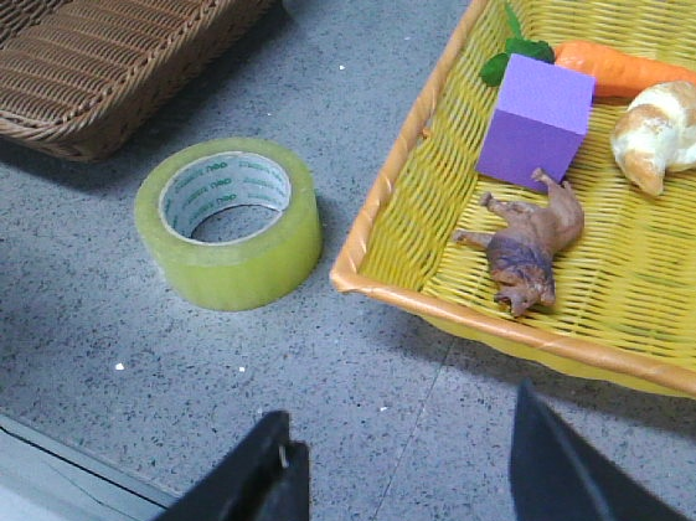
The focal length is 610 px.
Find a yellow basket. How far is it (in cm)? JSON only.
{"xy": [674, 307], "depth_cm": 37.6}
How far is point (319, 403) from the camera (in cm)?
35.0
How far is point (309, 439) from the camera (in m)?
0.338
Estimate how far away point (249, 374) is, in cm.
36.3
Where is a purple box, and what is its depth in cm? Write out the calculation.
Location: (541, 112)
Endpoints: (520, 184), (556, 66)
Span in pixels = sqrt((556 - 520)**2 + (184 - 66)**2) = 123 px
Actual span ~ 8.2 cm
Distance = focal length * actual span / span in pixels = 610 * 8.2 / 123 = 40.7 cm
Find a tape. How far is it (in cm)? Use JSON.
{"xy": [214, 176], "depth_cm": 41.6}
